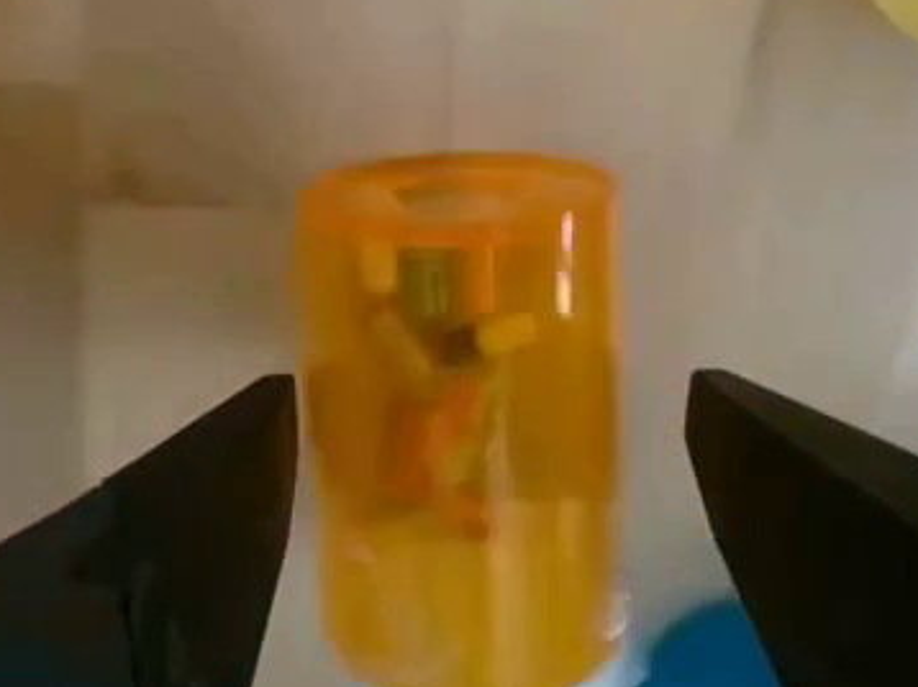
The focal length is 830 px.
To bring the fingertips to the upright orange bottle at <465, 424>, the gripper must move 0.4 centimeters to the left, 0.2 centimeters up and 0.4 centimeters back.
